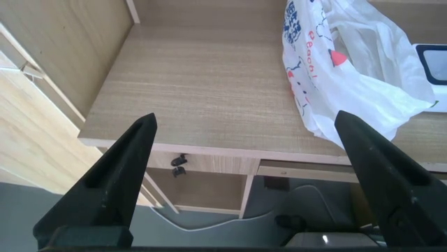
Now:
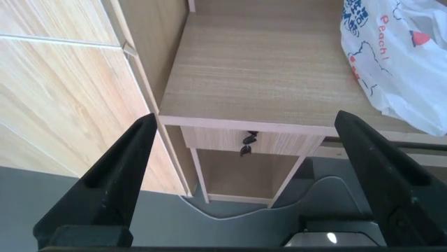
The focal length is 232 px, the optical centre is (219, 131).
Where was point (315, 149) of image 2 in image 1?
[256, 169]
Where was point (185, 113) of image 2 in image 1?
[105, 135]
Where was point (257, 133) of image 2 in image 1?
[185, 155]
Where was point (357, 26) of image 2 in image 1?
[293, 40]
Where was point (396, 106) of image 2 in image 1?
[324, 129]
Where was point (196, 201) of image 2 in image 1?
[166, 211]
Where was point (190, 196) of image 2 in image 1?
[160, 206]
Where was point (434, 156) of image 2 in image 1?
hidden
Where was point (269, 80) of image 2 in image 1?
[202, 98]
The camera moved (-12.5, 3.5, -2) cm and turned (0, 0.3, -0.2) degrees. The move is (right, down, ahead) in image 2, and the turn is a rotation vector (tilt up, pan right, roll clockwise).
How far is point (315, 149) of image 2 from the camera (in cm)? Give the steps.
In image 1: (256, 169)
Lens distortion: small
With the camera's turn undone = (256, 169) rotated by (0, -0.3, 0.2) degrees = (255, 169)
Shift in x = 255 - 315 = -60 px
Pixels from centre = 255 - 219 = 36 px
Depth = (focal length × move right - pixels from centre × move ahead) / shift = (232 × (-12.5) - 36 × (-2)) / (-60) = (-2900 - (-72)) / (-60) = -2828 / (-60) = 47.1 cm
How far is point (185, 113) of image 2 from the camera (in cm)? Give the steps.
In image 1: (105, 135)
Lens distortion: small
With the camera's turn undone = (105, 135) rotated by (0, -0.3, 0.2) degrees = (103, 135)
Shift in x = 103 - 185 = -82 px
Pixels from centre = 103 - 219 = -116 px
Depth = (focal length × move right - pixels from centre × move ahead) / shift = (232 × (-12.5) - (-116) × (-2)) / (-82) = (-2900 - 232) / (-82) = -3132 / (-82) = 38.2 cm
